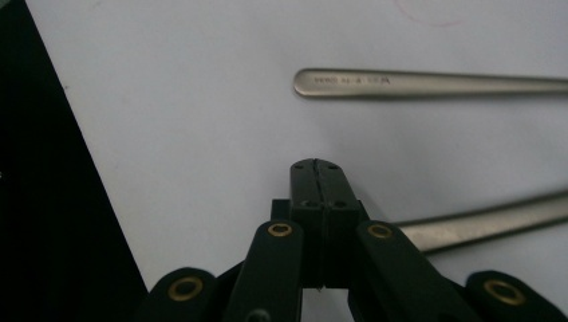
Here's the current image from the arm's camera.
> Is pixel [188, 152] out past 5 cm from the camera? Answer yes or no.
Yes.
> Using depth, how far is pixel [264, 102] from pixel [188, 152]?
They're about 3.8 cm apart.
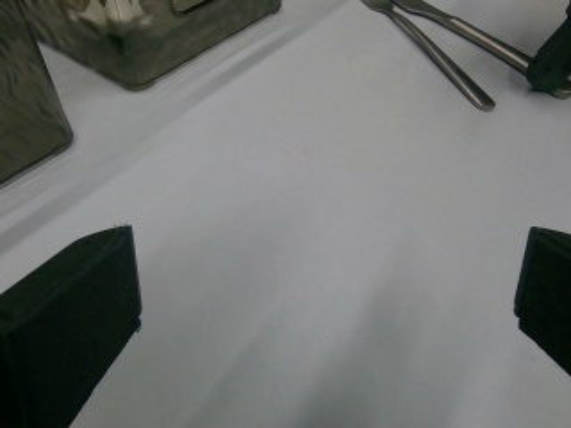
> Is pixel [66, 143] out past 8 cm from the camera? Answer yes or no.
Yes.
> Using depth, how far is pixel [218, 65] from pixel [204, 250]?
They're about 13.8 cm apart.
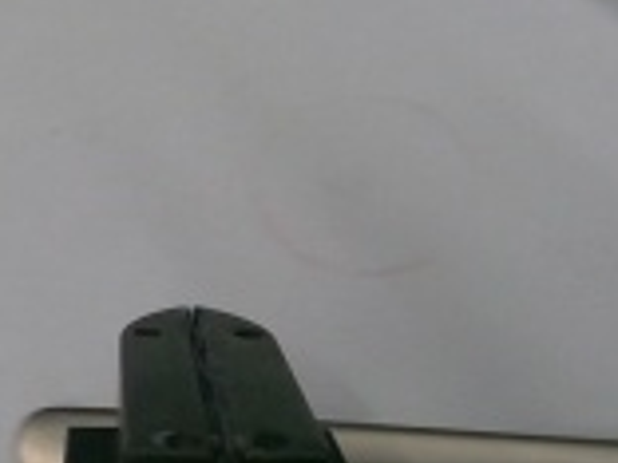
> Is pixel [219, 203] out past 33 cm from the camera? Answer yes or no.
No.
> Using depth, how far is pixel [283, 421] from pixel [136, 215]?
They're about 8.7 cm apart.
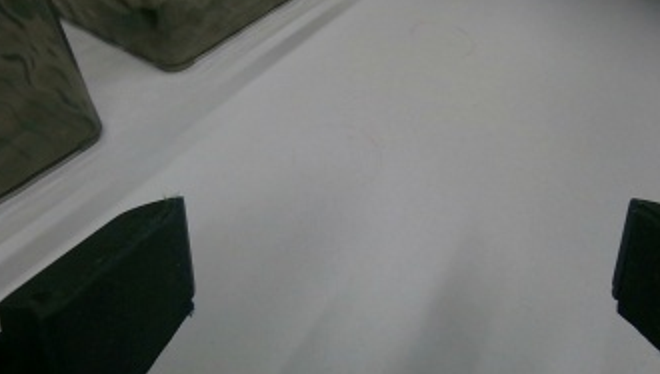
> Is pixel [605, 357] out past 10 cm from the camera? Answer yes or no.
Yes.
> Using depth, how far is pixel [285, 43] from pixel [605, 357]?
They're about 21.0 cm apart.
